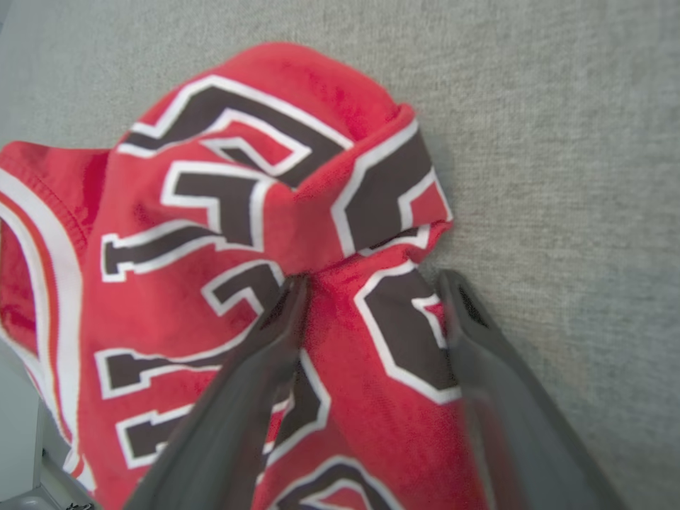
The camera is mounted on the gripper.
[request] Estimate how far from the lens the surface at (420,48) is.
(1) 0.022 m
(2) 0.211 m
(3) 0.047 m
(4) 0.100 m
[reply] 4
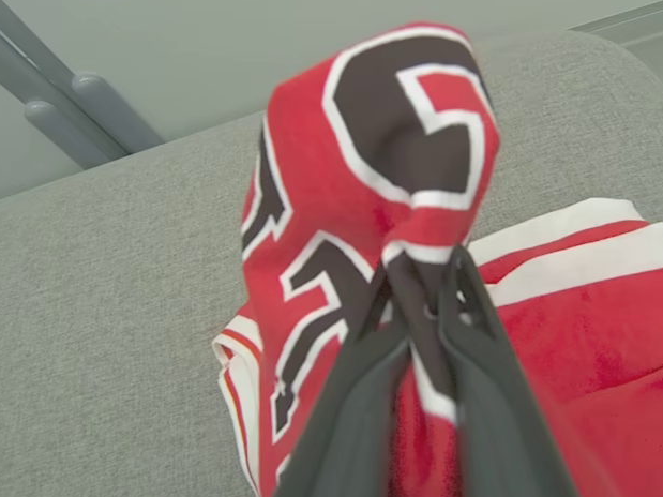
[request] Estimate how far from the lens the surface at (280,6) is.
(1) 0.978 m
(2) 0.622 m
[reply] 2
